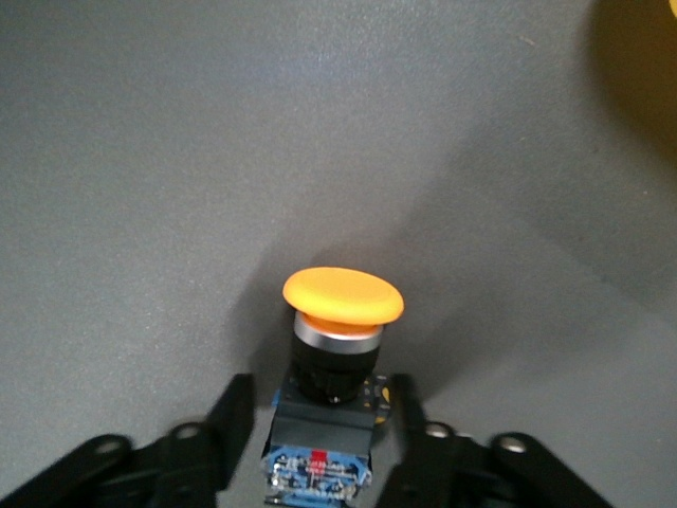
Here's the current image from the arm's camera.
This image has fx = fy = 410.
How far from the camera would you say the yellow button at pixel x=336, y=319 is?
Answer: 12.4 cm
What's the range from the camera to the point at x=342, y=211?
Answer: 14.7 cm
How far is the point at x=234, y=73 from me, looking through this camera?
Answer: 13.9 cm
Distance from camera to the point at x=493, y=400: does it exceed 7.3 cm? True or false?
Answer: True
Let me know the depth of the point at x=29, y=429.
Answer: 15.9 cm
what depth is the point at x=383, y=346 at
Answer: 15.6 cm
Q: distance between the yellow button at pixel x=336, y=319 and the point at x=342, y=211?
Answer: 4.2 cm
Please report the distance between the lens and the point at x=213, y=298.
Answer: 15.2 cm
